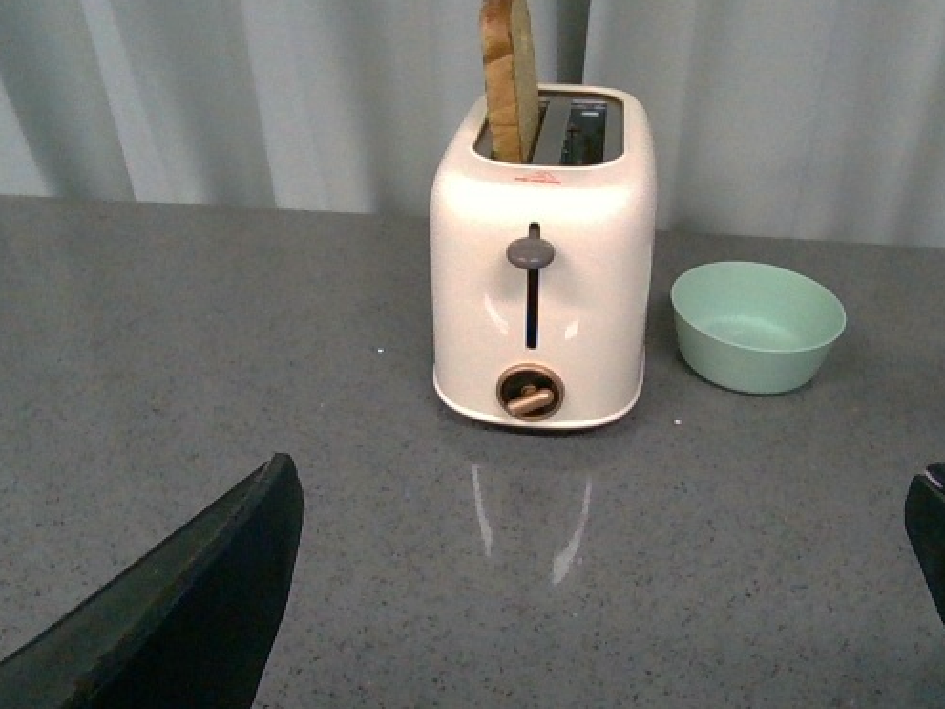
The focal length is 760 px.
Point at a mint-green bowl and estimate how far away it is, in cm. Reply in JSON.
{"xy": [758, 325], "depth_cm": 58.1}
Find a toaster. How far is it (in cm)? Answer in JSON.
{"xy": [541, 266], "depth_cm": 38.1}
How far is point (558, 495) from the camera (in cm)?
43.5
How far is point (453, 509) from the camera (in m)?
0.42
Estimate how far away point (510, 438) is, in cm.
47.6
